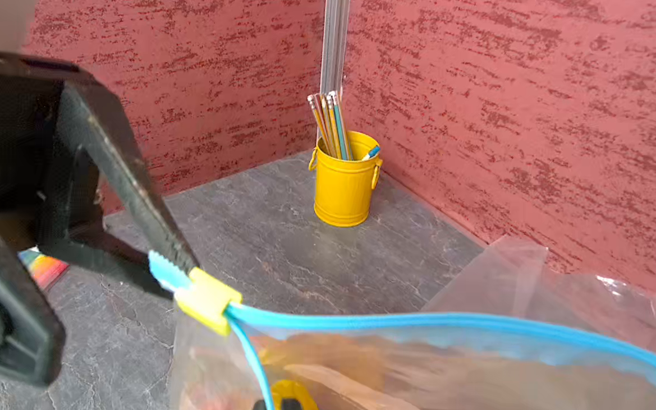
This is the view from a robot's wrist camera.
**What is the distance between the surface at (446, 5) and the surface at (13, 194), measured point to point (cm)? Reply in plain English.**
Measured in 3D, the distance from the surface at (446, 5) to the surface at (13, 194) is 59 cm.

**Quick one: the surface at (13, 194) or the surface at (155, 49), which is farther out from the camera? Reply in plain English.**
Of the surface at (155, 49) and the surface at (13, 194), the one sitting further away is the surface at (155, 49).

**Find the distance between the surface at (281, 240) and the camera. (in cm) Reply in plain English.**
The distance from the camera to the surface at (281, 240) is 58 cm.

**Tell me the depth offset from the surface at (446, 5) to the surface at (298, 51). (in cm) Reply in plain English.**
The surface at (298, 51) sits deeper in the scene than the surface at (446, 5), by 17 cm.

